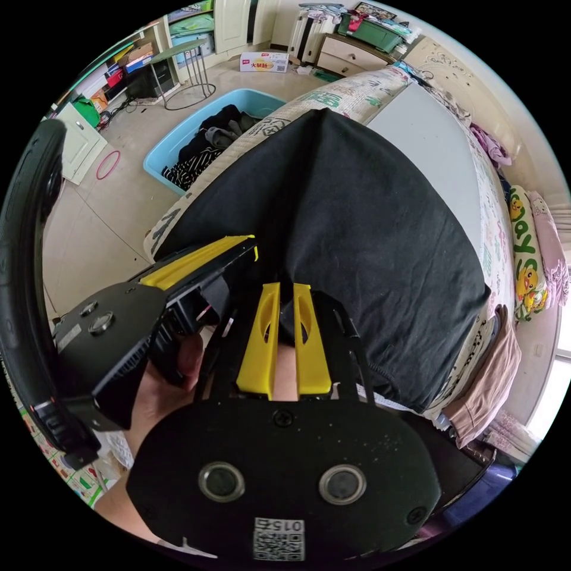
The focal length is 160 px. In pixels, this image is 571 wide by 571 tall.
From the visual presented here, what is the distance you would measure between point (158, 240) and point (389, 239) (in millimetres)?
355

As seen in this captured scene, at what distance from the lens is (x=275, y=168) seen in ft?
0.661

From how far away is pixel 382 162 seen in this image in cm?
20.9

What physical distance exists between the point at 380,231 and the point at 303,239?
12.9 centimetres

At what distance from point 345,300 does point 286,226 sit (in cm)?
12.2

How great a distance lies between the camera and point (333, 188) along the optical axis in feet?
0.649

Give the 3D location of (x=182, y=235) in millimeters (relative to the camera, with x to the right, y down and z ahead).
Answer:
(-130, -71, 184)

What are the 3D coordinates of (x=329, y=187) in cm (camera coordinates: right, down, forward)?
(6.4, -14.2, 19.6)

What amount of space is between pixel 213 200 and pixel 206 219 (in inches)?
1.09

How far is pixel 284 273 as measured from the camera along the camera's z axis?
0.190 meters

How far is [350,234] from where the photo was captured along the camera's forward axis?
20.5 cm

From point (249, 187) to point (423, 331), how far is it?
37.4 centimetres

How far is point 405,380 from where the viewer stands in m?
0.230

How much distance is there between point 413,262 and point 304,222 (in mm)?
203

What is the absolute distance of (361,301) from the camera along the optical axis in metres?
0.216

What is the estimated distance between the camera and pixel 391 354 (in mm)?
226

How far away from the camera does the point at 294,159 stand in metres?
0.204

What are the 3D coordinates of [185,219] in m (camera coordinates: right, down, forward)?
(-0.127, -0.093, 0.181)
